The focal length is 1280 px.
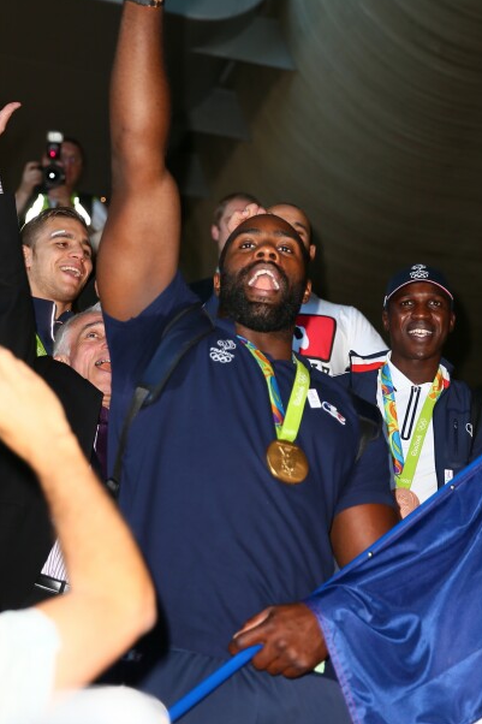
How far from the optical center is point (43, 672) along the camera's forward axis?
1.40 m

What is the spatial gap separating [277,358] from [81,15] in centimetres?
554

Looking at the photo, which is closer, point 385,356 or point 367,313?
point 385,356

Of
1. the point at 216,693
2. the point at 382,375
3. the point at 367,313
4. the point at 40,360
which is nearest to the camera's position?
the point at 216,693

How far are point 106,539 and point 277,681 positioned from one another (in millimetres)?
1204

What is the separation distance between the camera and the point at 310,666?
102 inches

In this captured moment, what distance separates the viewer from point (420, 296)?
435cm

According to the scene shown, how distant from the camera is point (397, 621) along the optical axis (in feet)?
9.32

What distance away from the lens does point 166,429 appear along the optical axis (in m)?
2.70

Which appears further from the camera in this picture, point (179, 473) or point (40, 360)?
point (40, 360)

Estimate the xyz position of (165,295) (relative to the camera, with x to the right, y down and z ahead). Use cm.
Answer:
(-17, -15, 281)

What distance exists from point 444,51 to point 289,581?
511cm

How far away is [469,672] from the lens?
2881 mm

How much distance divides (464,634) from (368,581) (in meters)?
0.29

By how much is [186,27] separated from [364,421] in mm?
5658

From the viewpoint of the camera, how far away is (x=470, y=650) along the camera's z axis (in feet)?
9.52

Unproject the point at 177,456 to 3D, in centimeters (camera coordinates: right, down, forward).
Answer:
(-13, 20, 266)

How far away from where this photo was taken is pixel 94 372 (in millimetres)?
3467

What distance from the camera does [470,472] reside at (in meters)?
3.13

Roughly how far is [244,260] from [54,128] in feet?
20.9

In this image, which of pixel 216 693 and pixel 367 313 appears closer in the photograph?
pixel 216 693

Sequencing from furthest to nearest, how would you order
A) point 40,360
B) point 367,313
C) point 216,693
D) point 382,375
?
point 367,313
point 382,375
point 40,360
point 216,693

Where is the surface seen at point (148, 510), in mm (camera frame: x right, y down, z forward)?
(-189, 303, 2626)
